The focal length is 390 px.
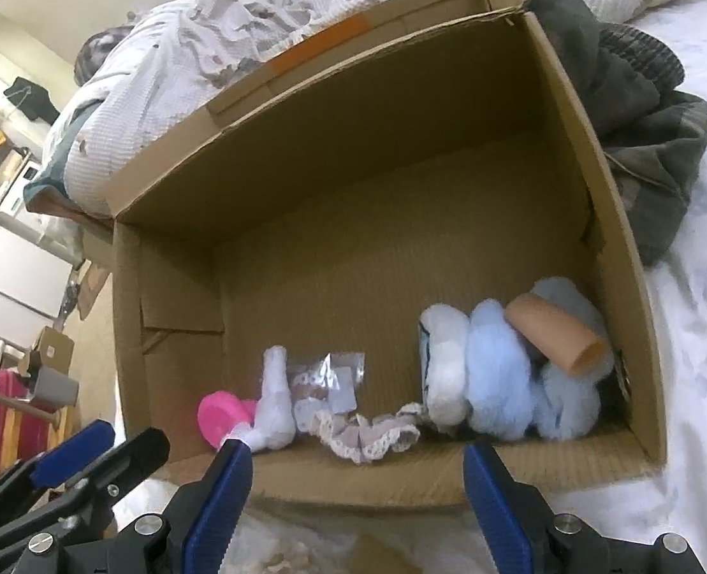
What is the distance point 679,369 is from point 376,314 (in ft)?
0.63

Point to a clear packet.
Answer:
(329, 384)

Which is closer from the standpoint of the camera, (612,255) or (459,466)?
(612,255)

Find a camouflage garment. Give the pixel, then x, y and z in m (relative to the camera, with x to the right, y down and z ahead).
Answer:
[644,116], at (0.174, -0.113, 0.174)

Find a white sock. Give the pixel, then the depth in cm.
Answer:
[275, 403], 24.2 cm

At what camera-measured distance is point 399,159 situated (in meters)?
0.25

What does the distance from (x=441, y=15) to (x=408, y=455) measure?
331mm

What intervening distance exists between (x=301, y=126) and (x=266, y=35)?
63.2 cm

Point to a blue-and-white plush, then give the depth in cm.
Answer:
(504, 378), 16.0 cm

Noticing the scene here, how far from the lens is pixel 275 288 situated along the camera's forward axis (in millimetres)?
295

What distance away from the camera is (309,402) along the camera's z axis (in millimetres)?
252

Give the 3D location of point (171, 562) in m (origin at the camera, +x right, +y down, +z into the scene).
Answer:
(-0.038, 0.054, 0.059)

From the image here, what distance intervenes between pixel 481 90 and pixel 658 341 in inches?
6.65

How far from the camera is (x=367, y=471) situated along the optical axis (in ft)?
0.55

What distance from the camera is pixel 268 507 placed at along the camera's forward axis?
9.41 inches

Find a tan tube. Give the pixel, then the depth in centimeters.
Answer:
[555,334], 14.7 centimeters

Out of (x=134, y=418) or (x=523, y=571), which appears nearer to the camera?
(x=523, y=571)

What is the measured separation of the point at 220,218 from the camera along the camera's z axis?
0.29 meters

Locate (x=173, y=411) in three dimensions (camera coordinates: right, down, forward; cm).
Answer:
(-13.0, 8.5, 24.9)

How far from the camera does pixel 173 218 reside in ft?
0.88

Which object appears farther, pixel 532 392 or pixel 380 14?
pixel 380 14

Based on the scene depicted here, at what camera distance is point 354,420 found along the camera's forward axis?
0.20 m

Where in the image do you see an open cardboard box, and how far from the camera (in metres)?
[364, 116], 0.198 metres
